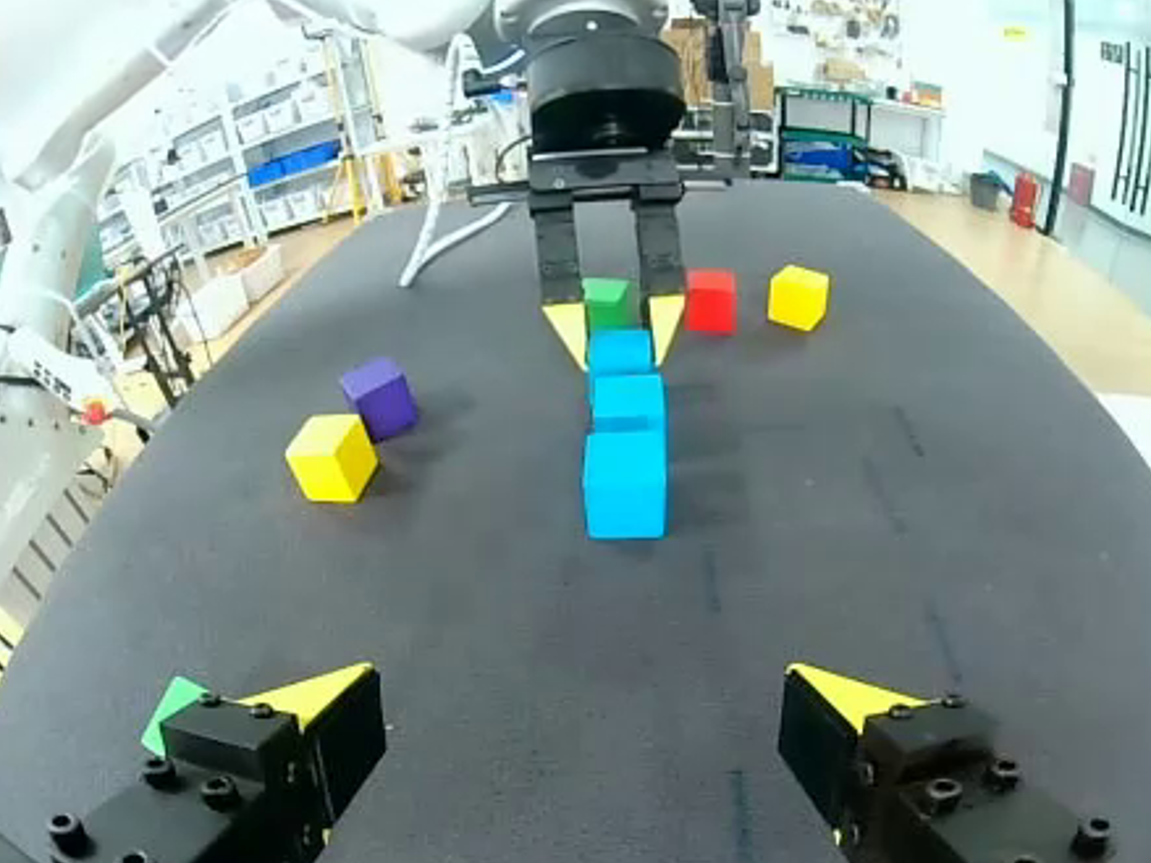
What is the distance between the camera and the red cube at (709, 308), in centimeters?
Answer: About 32.5 centimeters from the camera.
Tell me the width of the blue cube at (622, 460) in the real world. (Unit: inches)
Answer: 1.2 inches wide.
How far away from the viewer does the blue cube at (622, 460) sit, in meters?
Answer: Estimated at 0.206 meters.
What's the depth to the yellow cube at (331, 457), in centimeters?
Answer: The depth is 22.6 centimeters.
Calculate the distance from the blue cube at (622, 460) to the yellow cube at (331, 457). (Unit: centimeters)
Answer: I'd say 12.9 centimeters.
